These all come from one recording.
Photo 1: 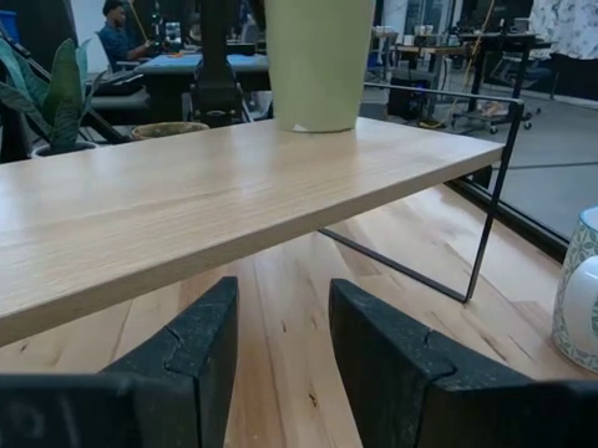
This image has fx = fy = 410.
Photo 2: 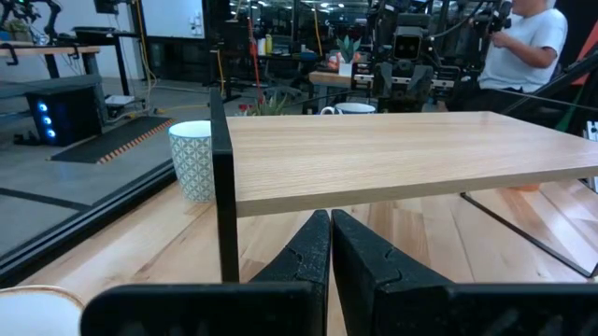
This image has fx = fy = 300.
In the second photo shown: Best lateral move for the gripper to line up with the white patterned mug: left.
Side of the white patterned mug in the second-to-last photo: right.
